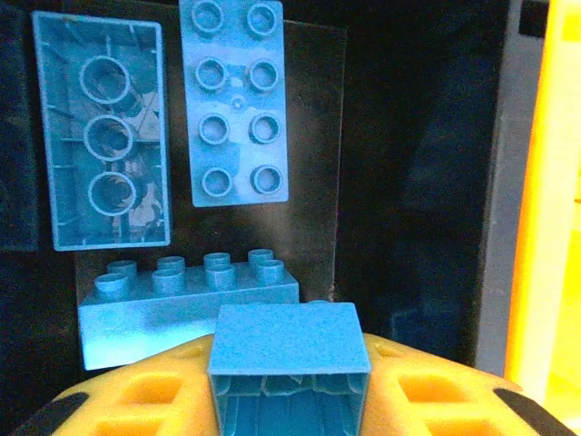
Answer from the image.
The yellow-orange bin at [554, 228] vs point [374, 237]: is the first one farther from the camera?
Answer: No.
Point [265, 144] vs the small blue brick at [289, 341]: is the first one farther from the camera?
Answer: Yes.
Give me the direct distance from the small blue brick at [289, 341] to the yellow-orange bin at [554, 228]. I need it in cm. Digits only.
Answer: 6
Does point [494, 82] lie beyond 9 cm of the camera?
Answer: No.
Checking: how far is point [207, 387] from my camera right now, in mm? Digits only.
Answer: 68
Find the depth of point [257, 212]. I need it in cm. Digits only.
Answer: 14
